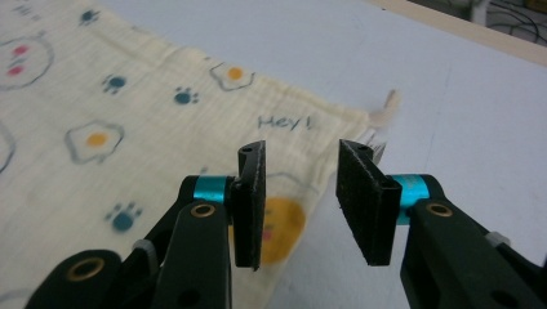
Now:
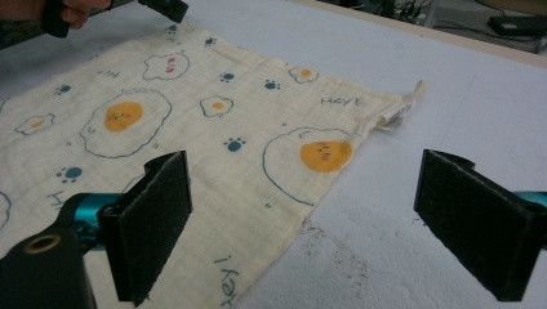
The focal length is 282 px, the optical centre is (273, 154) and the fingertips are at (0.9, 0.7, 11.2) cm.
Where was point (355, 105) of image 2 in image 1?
[306, 128]
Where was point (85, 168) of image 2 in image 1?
out of view
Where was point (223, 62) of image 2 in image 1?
[109, 55]
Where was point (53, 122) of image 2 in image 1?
out of view
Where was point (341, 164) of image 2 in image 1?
[290, 245]
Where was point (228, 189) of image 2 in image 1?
out of view
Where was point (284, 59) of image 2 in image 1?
[204, 50]
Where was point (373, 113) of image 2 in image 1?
[332, 146]
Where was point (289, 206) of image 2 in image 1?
out of view
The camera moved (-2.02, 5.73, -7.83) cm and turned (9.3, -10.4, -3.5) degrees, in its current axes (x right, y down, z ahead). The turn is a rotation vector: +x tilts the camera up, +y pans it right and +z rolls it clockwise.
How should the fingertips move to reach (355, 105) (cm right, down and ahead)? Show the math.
Same point in image 1: (306, 128)
Lens distortion: small
With the camera's turn undone = (306, 128) rotated by (-9.3, 10.4, 3.5) degrees = (360, 178)
Shift in y = 178 - 105 = 73 px
Pixels from centre = 178 - 154 = 24 px
Depth = (focal length * move down - pixels from centre * move ahead) / shift = (282 * 5.73 - 24 * (-7.83)) / 73 = (1615.86 - (-187.92)) / 73 = 1803.78 / 73 = 24.7 cm
Right of the camera = (x - centre x) * depth / focal length = (355 - 273) * 24.7 / 282 = 7.2 cm
Down from the camera = (y - centre y) * depth / focal length = (105 - 154) * 24.7 / 282 = -4.3 cm
From the fingertips = (right, down, depth) - fingertips = (7.2, -4.3, 24.7) - (0.9, 0.7, 11.2) = (6.3, -5.0, 13.5) cm
Would closing now pinch that exact spot? no
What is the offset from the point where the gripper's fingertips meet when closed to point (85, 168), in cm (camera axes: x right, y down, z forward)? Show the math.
Same point in image 1: out of view, so can't triangulate
Depth: about 20.6 cm
Right of the camera: about -13.9 cm
Down from the camera: about 1.0 cm
From the fingertips = (right, down, depth) - fingertips = (-13.9, 1.0, 20.6) - (0.9, 0.7, 11.2) = (-14.8, 0.3, 9.4) cm
Would closing now pinch that exact spot? no
